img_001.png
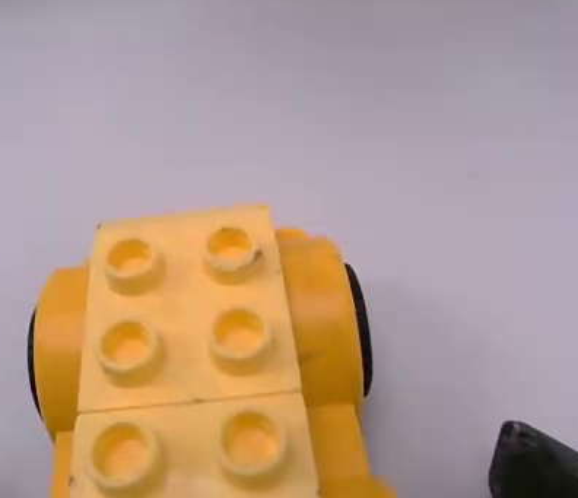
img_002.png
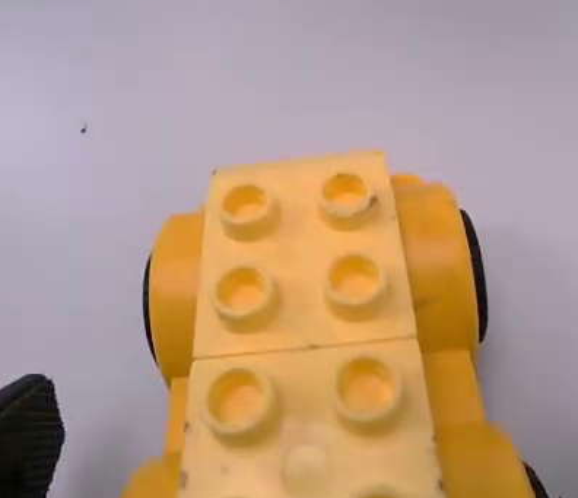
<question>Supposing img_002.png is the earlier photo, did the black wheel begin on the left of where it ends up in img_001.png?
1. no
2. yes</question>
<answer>1</answer>
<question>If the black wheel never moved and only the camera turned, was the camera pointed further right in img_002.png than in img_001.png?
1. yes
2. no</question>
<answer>2</answer>
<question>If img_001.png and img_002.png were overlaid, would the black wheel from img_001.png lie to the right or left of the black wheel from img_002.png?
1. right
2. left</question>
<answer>2</answer>
